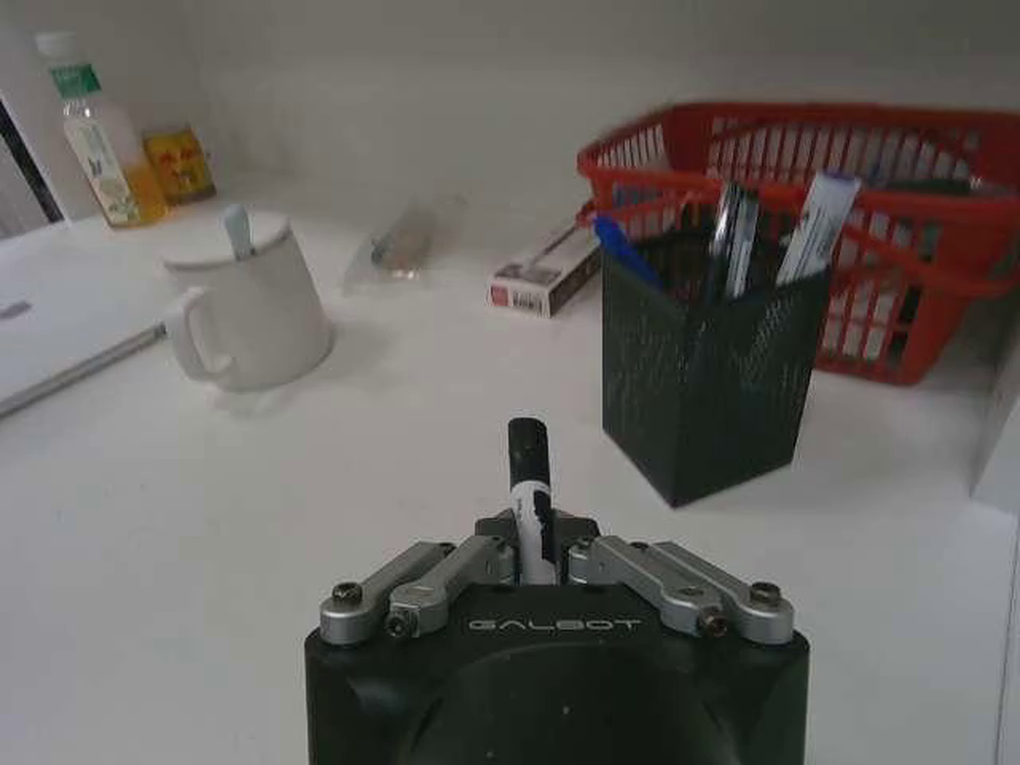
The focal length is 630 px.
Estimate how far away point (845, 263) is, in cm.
32.6
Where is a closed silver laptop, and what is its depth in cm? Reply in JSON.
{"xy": [47, 321], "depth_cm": 52.3}
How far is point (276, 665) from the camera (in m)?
0.255
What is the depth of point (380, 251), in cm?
56.6
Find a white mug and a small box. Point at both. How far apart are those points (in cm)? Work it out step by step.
White mug: at (249, 303), depth ≈ 39.3 cm
Small box: at (549, 271), depth ≈ 47.6 cm
Gap across the image ≈ 19.8 cm
Depth gap = 47.6 - 39.3 = 8.3 cm
Straight-line distance = √(gap across the image² + depth gap²) = √(19.8² + 8.3²) = 21.5 cm
